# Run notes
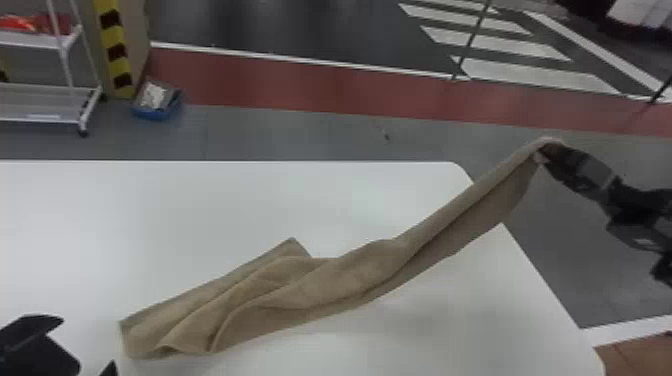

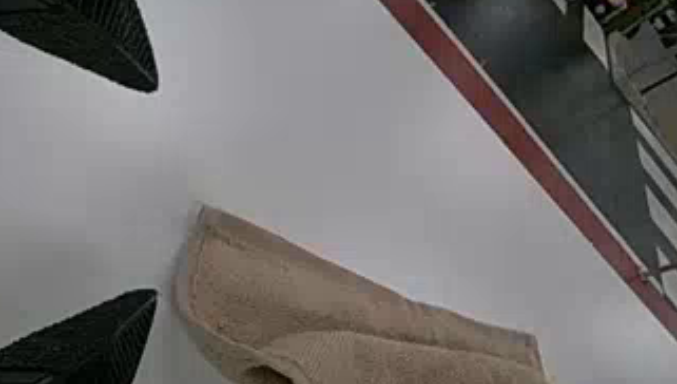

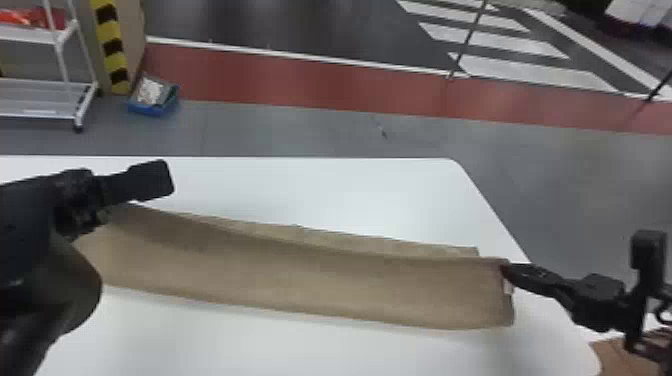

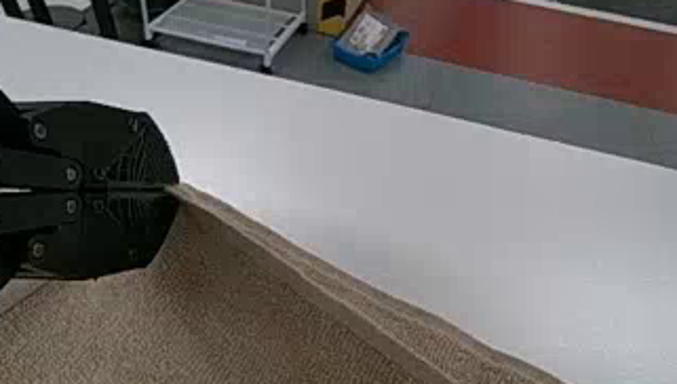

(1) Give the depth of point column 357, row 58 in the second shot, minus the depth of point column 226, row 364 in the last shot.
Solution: 23.8 centimeters
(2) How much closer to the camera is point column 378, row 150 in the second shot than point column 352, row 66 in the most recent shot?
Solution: 149.7 centimeters
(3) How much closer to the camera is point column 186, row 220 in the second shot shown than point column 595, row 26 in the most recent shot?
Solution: 213.6 centimeters
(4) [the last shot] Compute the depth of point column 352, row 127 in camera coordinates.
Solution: 33.9 centimeters
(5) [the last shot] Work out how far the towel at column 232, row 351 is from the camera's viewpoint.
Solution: 21.4 centimeters
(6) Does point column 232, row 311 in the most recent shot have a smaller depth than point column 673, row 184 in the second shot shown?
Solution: Yes
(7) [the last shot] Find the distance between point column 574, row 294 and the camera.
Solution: 25.3 centimeters
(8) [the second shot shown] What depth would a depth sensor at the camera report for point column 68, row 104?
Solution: 23.8 centimeters
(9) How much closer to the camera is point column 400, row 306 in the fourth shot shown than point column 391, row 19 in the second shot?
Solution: 29.8 centimeters
